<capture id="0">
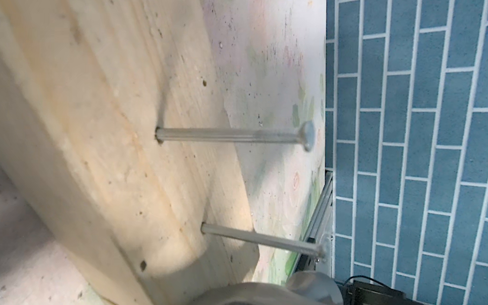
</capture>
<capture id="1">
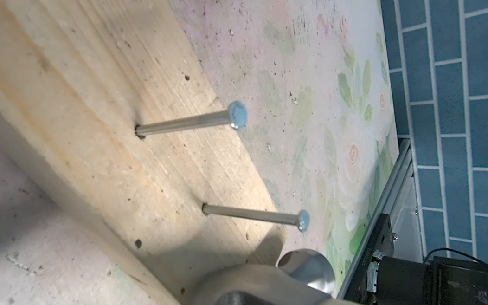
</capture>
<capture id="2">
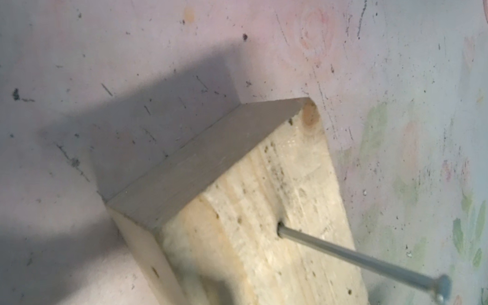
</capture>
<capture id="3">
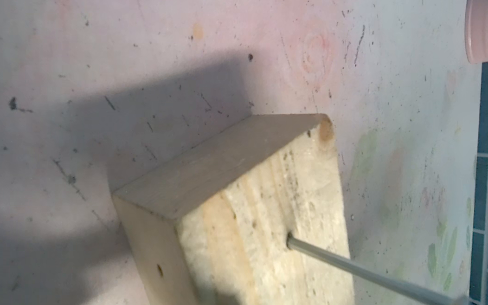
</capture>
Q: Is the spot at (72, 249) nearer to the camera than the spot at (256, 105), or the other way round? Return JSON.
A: {"estimate": "spot at (72, 249)"}
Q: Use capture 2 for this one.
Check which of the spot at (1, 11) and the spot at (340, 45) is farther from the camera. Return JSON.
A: {"estimate": "spot at (340, 45)"}
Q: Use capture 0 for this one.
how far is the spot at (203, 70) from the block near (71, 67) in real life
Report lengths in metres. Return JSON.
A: {"estimate_m": 0.059}
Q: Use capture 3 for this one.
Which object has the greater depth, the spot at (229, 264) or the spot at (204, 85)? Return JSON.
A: {"estimate": "spot at (204, 85)"}
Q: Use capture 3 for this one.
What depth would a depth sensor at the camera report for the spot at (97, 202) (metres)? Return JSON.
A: {"estimate_m": 0.097}
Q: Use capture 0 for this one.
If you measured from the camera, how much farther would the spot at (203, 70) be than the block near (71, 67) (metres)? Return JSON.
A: {"estimate_m": 0.053}
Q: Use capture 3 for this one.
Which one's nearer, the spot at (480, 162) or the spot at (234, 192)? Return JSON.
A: {"estimate": "spot at (234, 192)"}
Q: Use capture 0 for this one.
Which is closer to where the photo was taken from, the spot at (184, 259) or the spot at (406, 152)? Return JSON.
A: {"estimate": "spot at (184, 259)"}
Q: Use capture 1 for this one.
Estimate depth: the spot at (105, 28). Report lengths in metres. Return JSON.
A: {"estimate_m": 0.101}
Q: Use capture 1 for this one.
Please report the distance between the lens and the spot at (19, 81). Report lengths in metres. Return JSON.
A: {"estimate_m": 0.080}
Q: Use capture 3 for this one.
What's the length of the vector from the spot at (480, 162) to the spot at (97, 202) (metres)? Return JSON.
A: {"estimate_m": 0.668}
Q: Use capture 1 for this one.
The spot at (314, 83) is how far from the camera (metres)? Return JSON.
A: {"estimate_m": 0.332}
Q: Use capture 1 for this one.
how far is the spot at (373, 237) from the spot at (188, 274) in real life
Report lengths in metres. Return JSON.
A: {"estimate_m": 0.401}
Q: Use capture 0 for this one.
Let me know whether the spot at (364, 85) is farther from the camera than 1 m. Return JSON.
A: {"estimate": false}
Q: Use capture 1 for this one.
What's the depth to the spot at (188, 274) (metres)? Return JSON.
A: {"estimate_m": 0.134}
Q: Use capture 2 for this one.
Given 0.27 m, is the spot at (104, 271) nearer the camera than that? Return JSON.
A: {"estimate": true}
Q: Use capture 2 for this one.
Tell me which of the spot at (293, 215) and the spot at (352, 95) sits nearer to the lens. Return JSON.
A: {"estimate": "spot at (293, 215)"}
